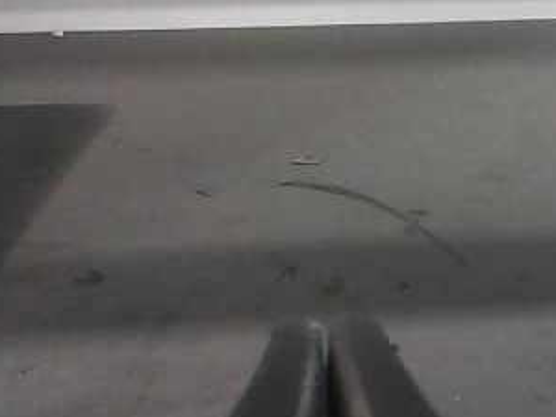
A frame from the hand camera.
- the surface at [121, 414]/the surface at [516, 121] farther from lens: The surface at [516, 121]
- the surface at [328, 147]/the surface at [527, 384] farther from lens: The surface at [328, 147]
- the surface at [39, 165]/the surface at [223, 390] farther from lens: The surface at [39, 165]
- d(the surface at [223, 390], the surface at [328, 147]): 285 mm
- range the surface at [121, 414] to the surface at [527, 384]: 174 mm
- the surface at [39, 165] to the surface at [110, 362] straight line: 248 mm
